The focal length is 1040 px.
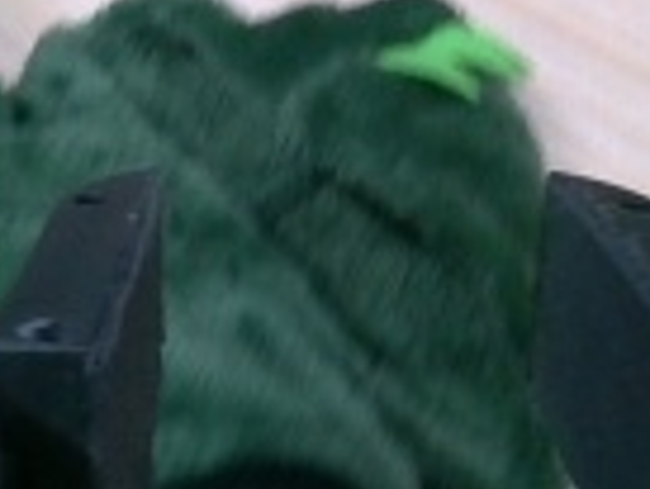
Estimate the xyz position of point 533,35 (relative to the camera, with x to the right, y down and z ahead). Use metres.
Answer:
(0.051, -0.052, 0.257)

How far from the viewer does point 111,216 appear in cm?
9.0

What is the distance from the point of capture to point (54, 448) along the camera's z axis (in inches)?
2.79

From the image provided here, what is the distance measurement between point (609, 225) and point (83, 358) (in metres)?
0.047

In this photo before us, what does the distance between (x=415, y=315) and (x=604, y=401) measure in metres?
0.093

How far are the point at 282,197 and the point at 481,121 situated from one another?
40 millimetres

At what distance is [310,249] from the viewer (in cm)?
18.6

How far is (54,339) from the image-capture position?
7.2cm

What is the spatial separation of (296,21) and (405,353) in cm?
7.3

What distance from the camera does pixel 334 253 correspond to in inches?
7.28

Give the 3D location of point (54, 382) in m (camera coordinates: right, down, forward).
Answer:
(-0.018, 0.009, 0.070)

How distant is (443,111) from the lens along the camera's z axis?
191mm

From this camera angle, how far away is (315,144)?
0.189 meters

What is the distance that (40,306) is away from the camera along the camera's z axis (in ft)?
0.245

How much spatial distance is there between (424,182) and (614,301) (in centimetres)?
9.9

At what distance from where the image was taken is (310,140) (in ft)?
0.622

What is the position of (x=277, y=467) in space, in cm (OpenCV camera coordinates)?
(-0.6, 2.8, 13.5)
